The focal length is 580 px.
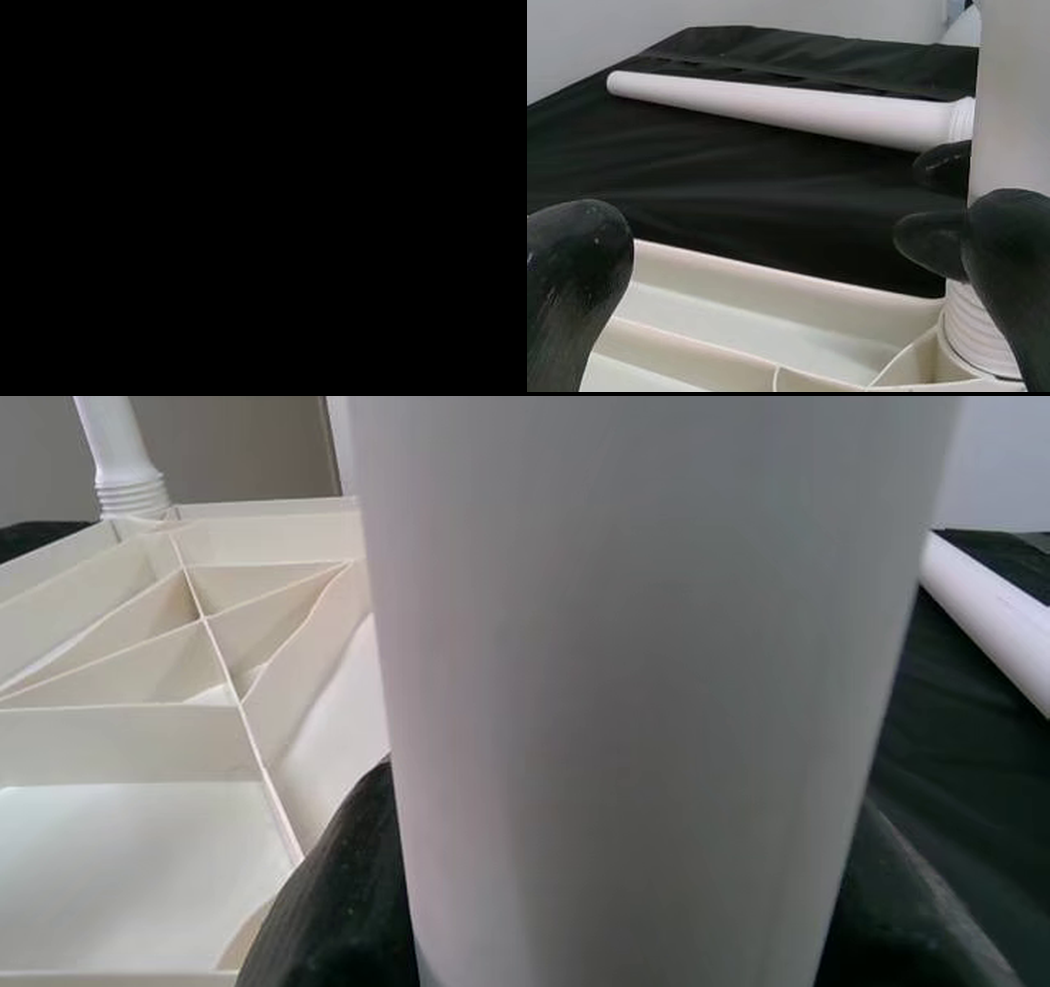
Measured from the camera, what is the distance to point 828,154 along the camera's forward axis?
0.445 m

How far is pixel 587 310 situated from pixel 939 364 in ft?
0.674

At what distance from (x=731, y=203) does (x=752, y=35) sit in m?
0.374

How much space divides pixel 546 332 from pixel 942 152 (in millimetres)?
201

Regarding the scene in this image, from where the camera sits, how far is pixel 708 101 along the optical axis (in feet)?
1.680

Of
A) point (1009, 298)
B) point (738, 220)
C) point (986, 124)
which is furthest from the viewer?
point (738, 220)

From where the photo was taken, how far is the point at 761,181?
0.421m

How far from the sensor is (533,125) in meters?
0.532

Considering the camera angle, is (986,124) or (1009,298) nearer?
(1009,298)

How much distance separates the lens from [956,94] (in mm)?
507

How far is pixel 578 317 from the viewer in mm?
78

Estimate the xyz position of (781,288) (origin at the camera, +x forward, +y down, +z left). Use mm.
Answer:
(295, 46, 4)

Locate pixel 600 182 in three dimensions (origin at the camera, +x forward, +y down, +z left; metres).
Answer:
(0.434, -0.010, 0.143)

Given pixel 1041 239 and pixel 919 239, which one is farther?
pixel 919 239

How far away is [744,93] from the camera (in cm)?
49.6

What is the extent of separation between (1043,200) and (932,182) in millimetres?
150

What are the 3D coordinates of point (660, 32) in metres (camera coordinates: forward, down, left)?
(0.704, -0.202, 0.158)

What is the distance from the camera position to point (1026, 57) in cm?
18.6

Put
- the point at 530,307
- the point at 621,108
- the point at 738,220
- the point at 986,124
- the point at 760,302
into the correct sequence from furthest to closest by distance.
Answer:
the point at 621,108 → the point at 738,220 → the point at 760,302 → the point at 986,124 → the point at 530,307

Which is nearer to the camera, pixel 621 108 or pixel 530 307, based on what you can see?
pixel 530 307

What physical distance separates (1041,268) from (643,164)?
15.85 inches

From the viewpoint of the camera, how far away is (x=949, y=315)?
248 millimetres

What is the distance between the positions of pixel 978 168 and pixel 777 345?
0.129 m
